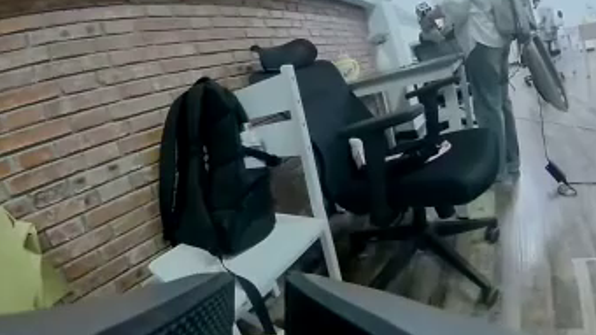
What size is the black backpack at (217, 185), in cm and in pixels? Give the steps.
Physical size ≈ 44.5 cm
Edge pixels: (212, 252), (225, 88)
Size in the image = √((225 − 212)² + (252 − 88)²) = 165 px
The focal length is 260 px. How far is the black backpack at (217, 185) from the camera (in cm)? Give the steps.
Depth = focal length × physical size / size in the image = 260 × 44.5 / 165 = 70.1 cm
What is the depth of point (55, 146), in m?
0.647
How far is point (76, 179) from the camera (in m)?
0.680
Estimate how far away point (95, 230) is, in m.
0.699
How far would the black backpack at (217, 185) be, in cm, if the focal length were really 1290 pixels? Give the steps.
Depth = focal length × physical size / size in the image = 1290 × 44.5 / 165 = 347.9 cm
